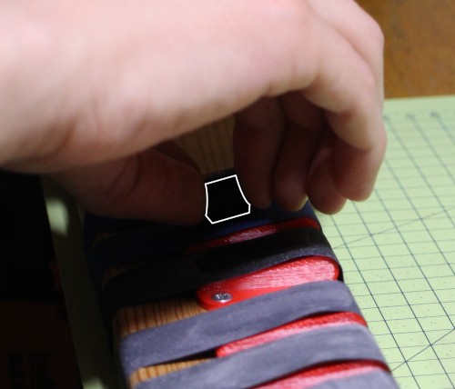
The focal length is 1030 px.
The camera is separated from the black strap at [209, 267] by 15.4 inches.
